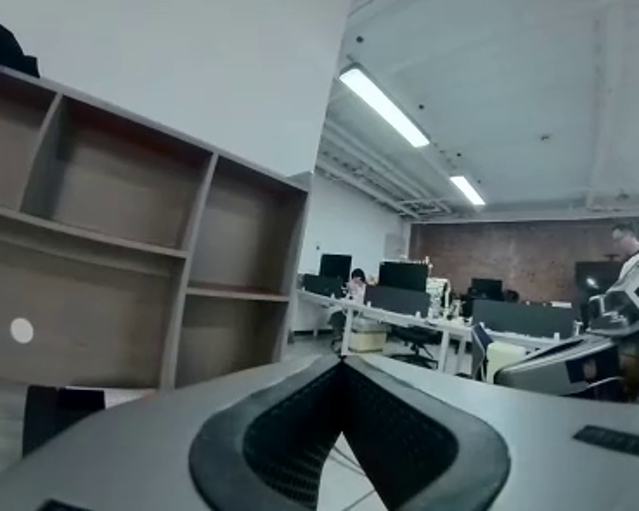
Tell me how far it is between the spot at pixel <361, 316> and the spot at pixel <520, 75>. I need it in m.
The estimated distance from the spot at pixel <520, 75> to the spot at pixel <361, 316> is 3.08 meters.
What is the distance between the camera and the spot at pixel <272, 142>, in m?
The spot at pixel <272, 142> lies at roughly 0.71 meters from the camera.
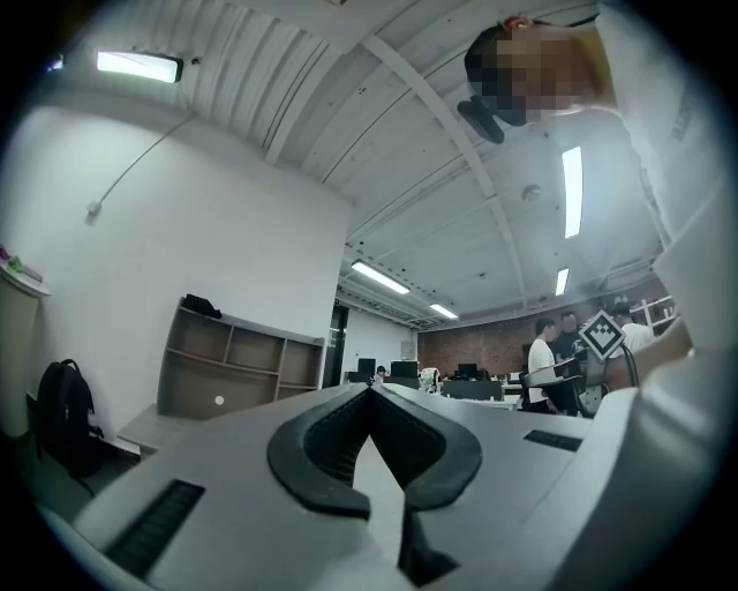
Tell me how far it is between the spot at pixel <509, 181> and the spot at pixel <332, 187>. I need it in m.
The estimated distance from the spot at pixel <332, 187> to the spot at pixel <509, 181> is 1.94 meters.
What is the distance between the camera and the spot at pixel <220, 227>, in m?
The spot at pixel <220, 227> lies at roughly 0.92 meters from the camera.
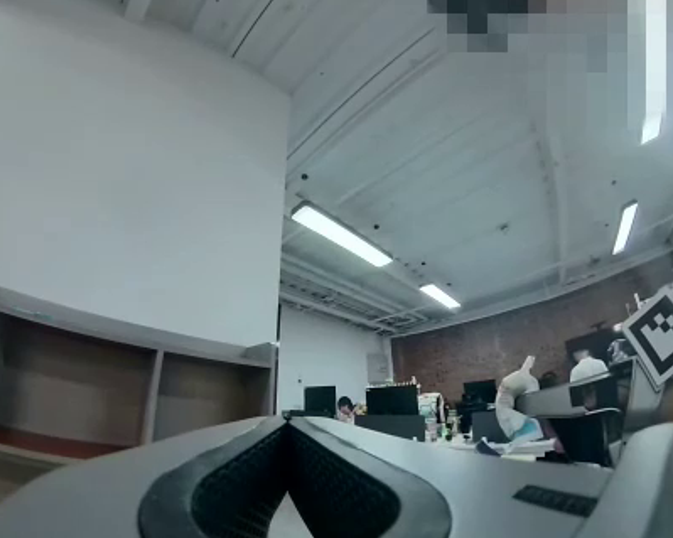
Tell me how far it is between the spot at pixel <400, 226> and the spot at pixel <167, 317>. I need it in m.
The estimated distance from the spot at pixel <167, 317> to the spot at pixel <400, 226> is 2.66 meters.
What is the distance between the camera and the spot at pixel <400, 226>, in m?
The spot at pixel <400, 226> lies at roughly 2.86 meters from the camera.
